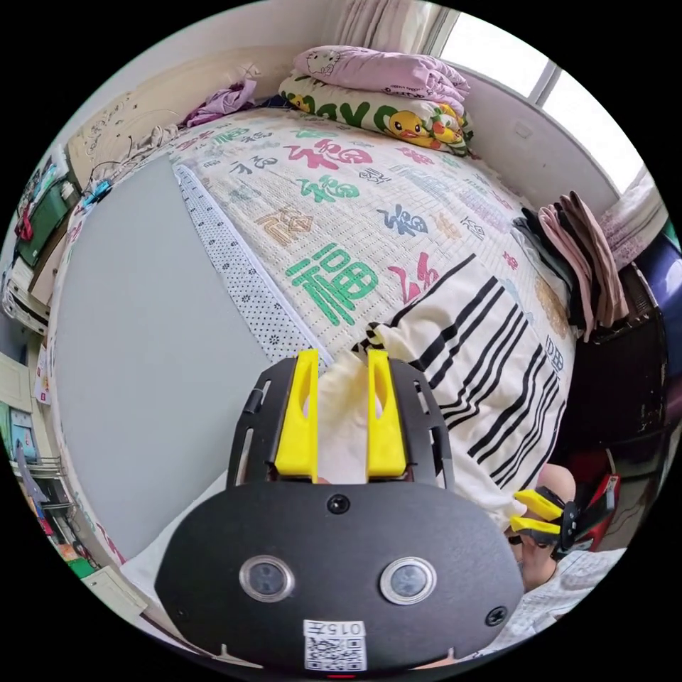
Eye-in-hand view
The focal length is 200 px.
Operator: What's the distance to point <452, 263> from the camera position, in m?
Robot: Approx. 0.269m
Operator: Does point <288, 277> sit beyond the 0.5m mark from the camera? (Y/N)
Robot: N
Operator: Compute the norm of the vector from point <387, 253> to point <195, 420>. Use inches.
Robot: Approx. 11.5in
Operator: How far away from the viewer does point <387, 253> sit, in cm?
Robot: Approx. 24.8cm
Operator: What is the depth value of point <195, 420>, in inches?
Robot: Approx. 5.6in
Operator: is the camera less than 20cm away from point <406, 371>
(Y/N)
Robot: Y
